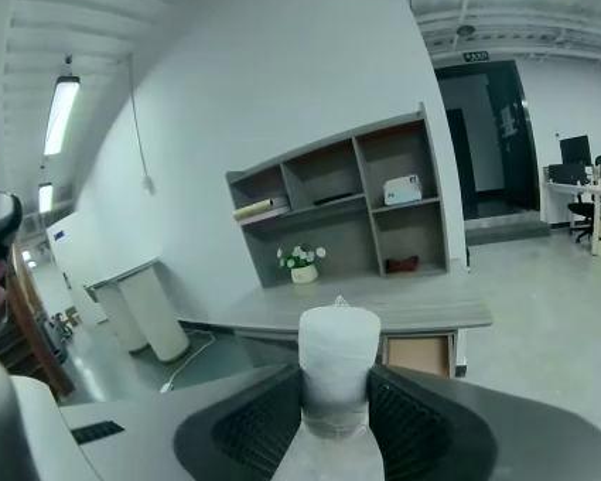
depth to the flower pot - 0.950 meters
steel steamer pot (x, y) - not in the image
